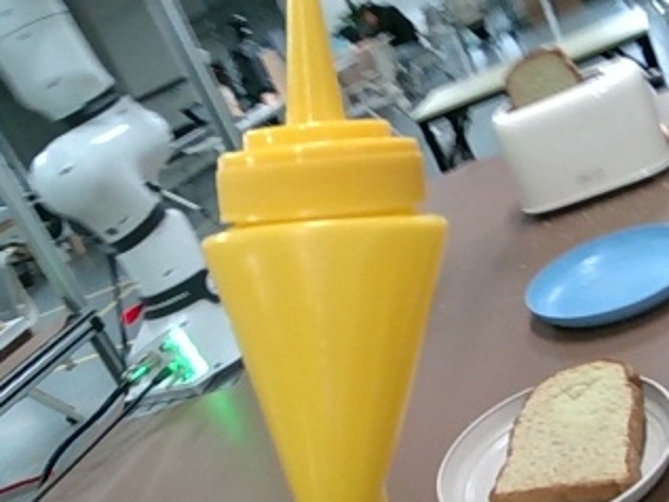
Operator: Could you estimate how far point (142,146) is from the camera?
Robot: About 118.2 cm
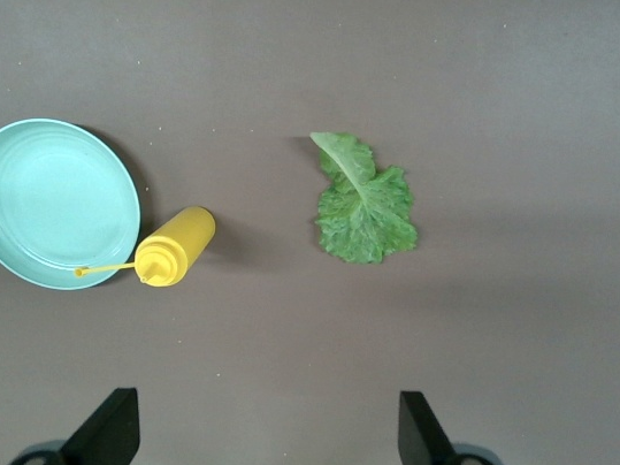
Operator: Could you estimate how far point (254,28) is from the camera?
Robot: About 47.2 cm
